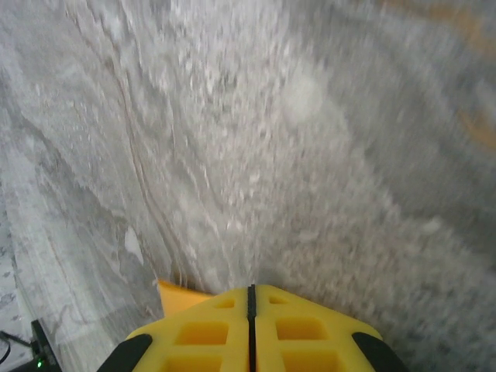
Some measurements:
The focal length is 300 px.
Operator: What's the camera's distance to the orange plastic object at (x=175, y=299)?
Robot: The picture puts the orange plastic object at (x=175, y=299) at a depth of 12.5 centimetres.
